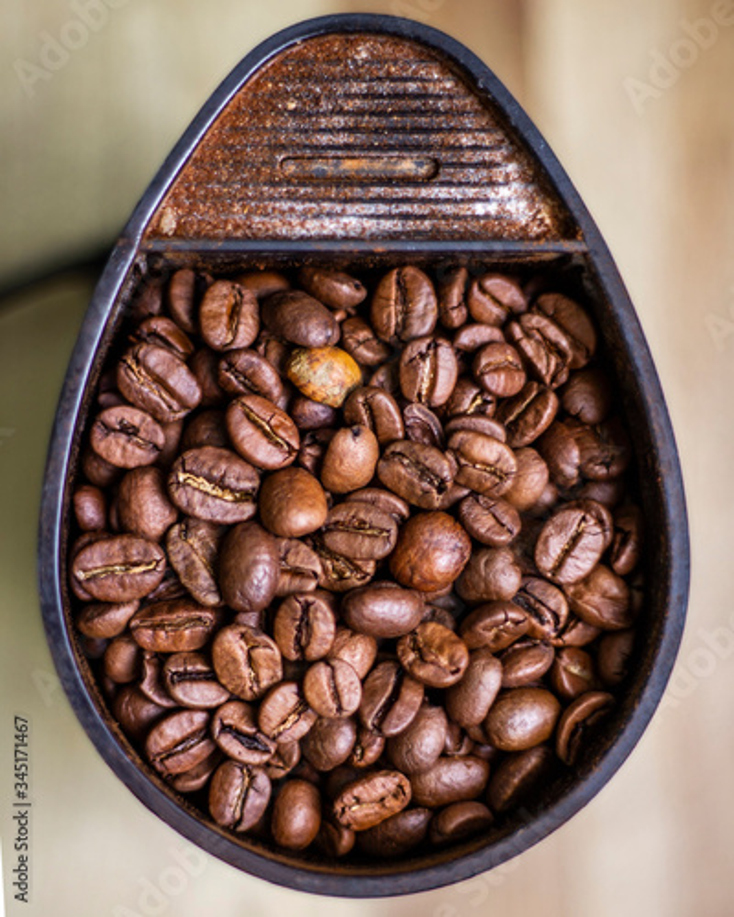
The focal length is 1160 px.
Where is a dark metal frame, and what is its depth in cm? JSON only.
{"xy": [633, 397], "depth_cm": 14.3}
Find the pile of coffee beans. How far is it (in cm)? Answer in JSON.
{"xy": [356, 547], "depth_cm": 14.4}
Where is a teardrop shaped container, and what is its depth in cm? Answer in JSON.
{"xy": [369, 206], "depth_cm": 14.3}
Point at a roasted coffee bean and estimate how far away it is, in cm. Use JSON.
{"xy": [118, 567], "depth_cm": 14.2}
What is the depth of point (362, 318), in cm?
15.2
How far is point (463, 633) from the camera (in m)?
0.147
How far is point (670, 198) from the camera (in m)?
0.173
